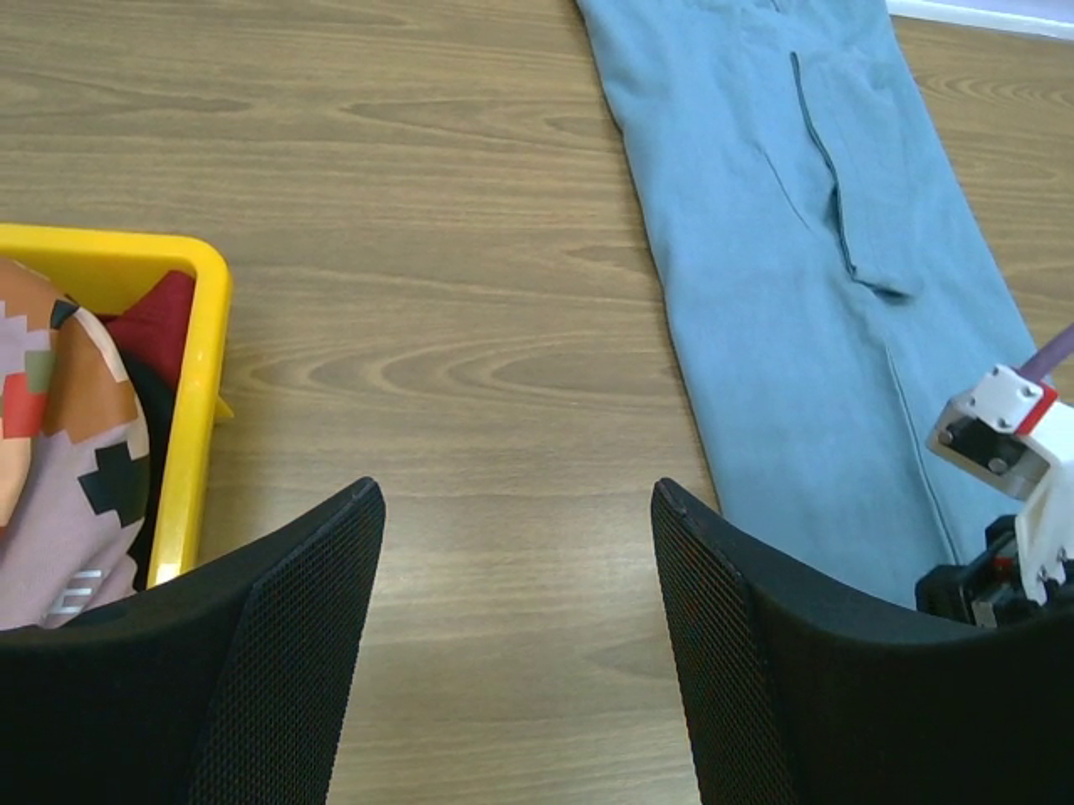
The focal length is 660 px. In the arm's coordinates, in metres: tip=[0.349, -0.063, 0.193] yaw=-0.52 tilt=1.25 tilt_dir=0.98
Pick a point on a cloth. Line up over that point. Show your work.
Cloth: at (836, 297)
Where the gripper would land: (455, 582)
Offset right in the image ≈ 0.223 m
Offset up in the image ≈ 0.172 m
Image right, in the arm's axes = (cos(yaw), sin(yaw)) = (cos(-0.52), sin(-0.52)) = (0.868, -0.497)
Image up, in the arm's axes = (-sin(yaw), cos(yaw)) = (0.497, 0.868)
Move = offset right × image right + offset up × image up = 0.223 × (0.868, -0.497) + 0.172 × (0.497, 0.868) = (0.279, 0.038) m
Target = tip + move = (0.349, -0.063) + (0.279, 0.038) = (0.628, -0.025) m
Length of the move = √(0.279² + 0.038²) = 0.282 m
Lined up already (within 0.02 m)? 0.282 ≥ 0.02, so no
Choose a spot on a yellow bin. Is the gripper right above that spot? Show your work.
Yellow bin: at (106, 269)
Where the gripper would land: (455, 582)
Offset right in the image ≈ -0.156 m
Offset up in the image ≈ 0.117 m
Image right, in the arm's axes = (cos(yaw), sin(yaw)) = (cos(-0.52), sin(-0.52)) = (0.868, -0.497)
Image up, in the arm's axes = (-sin(yaw), cos(yaw)) = (0.497, 0.868)
Move = offset right × image right + offset up × image up = -0.156 × (0.868, -0.497) + 0.117 × (0.497, 0.868) = (-0.077, 0.179) m
Target = tip + move = (0.349, -0.063) + (-0.077, 0.179) = (0.272, 0.116) m
Length of the move = √((-0.077)² + 0.179²) = 0.195 m
Lined up (within 0.02 m)? 0.195 ≥ 0.02, so no
